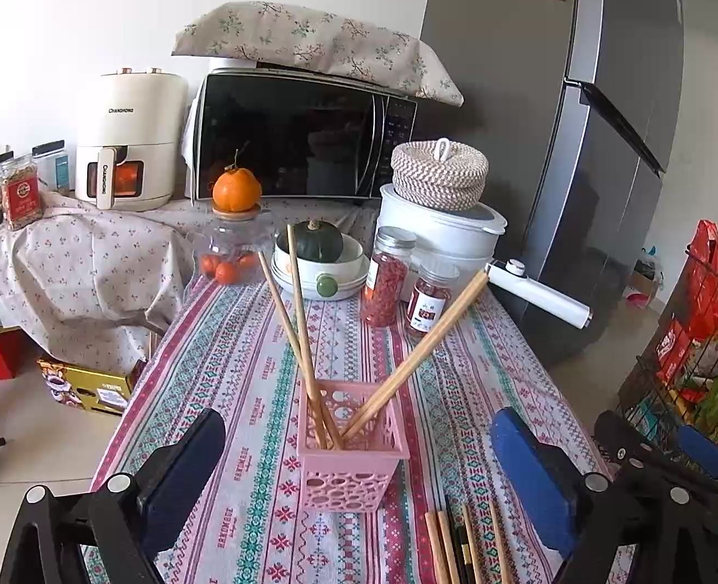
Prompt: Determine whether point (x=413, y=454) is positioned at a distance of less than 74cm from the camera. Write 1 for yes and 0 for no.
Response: 1

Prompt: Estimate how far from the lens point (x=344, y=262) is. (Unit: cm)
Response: approx. 53.7cm

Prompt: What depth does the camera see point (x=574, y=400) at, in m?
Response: approx. 0.931m

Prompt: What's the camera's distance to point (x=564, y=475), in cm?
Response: approx. 6.9cm

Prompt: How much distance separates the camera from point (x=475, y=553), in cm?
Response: approx. 22.1cm

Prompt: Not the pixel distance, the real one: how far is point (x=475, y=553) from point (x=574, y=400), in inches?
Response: approx. 37.5in

